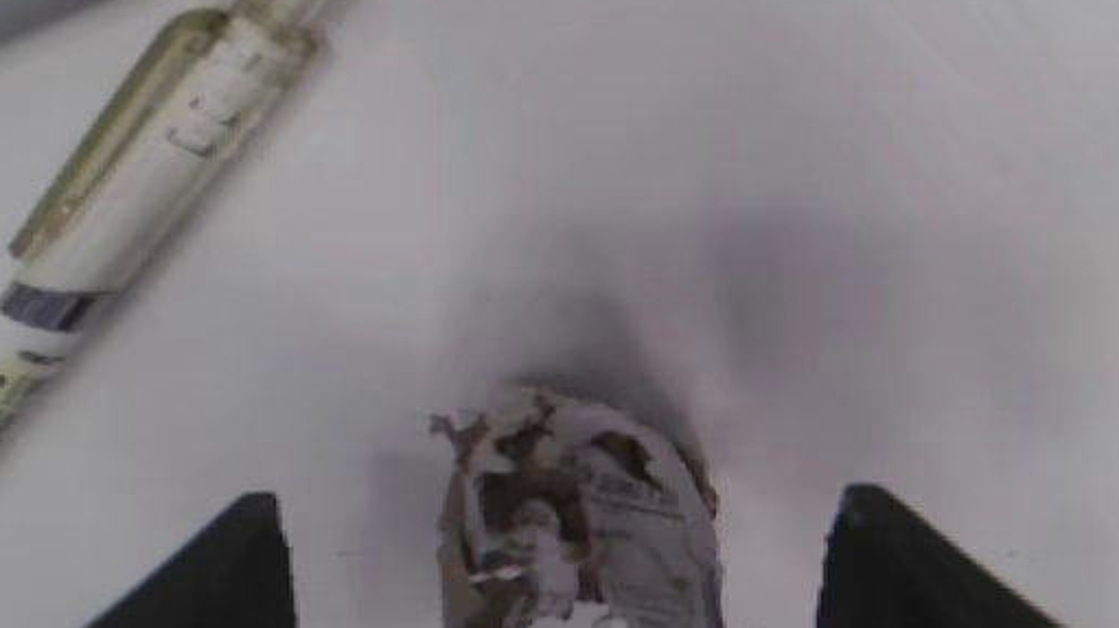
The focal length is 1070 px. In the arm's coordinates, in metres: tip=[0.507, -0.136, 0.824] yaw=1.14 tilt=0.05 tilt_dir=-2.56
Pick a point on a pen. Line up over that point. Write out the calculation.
Pen: pixel (121, 206)
Where the gripper would land: (552, 473)
Offset right in the picture ≈ -0.055 m
Offset up in the picture ≈ 0.028 m
Picture right, in the arm's axes = (cos(yaw), sin(yaw)) = (cos(1.14), sin(1.14)) = (0.418, 0.909)
Picture up, in the arm's axes = (-sin(yaw), cos(yaw)) = (-0.909, 0.418)
Move = offset right × picture right + offset up × picture up = -0.055 × (0.418, 0.909) + 0.028 × (-0.909, 0.418) = (-0.048, -0.038) m
Goal = tip + move = (0.507, -0.136) + (-0.048, -0.038) = (0.459, -0.174) m
Length of the move = √((-0.048)² + (-0.038)²) = 0.061 m
Lined up before the move (within 0.02 m)? 0.061 ≥ 0.02, so no
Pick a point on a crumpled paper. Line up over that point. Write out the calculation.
Crumpled paper: pixel (579, 545)
Where the gripper would land: (552, 473)
Offset right in the picture ≈ 0.004 m
Offset up in the picture ≈ -0.013 m
Picture right, in the arm's axes = (cos(yaw), sin(yaw)) = (cos(1.14), sin(1.14)) = (0.418, 0.909)
Picture up, in the arm's axes = (-sin(yaw), cos(yaw)) = (-0.909, 0.418)
Move = offset right × picture right + offset up × picture up = 0.004 × (0.418, 0.909) + (-0.013) × (-0.909, 0.418) = (0.013, -0.002) m
Goal = tip + move = (0.507, -0.136) + (0.013, -0.002) = (0.520, -0.138) m
Length of the move = √(0.013² + (-0.002)²) = 0.013 m
Lined up before the move (within 0.02 m)? 0.013 < 0.02, so yes
